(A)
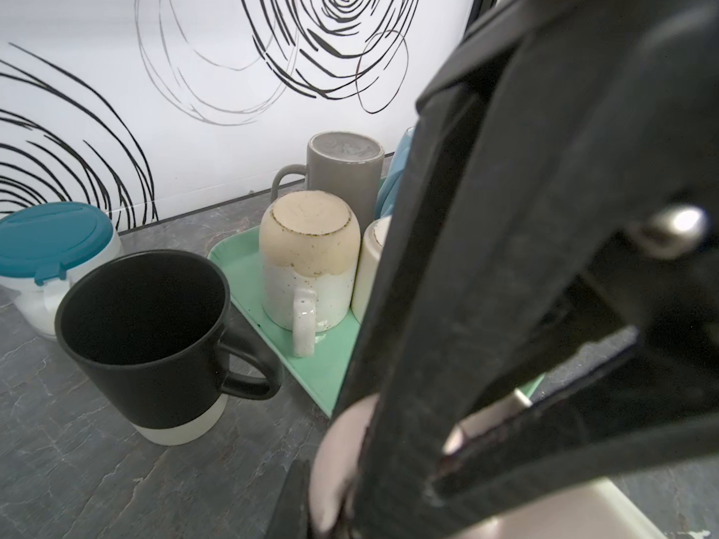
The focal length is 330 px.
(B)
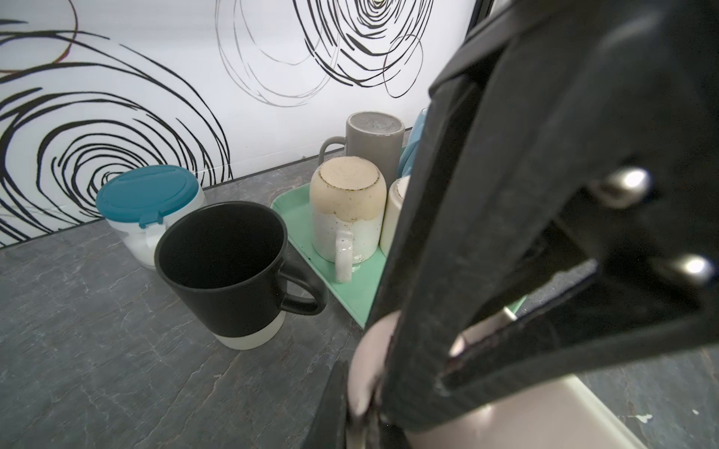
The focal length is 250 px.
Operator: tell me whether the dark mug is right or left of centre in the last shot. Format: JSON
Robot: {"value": "left"}
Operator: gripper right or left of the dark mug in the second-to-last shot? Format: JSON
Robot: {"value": "right"}
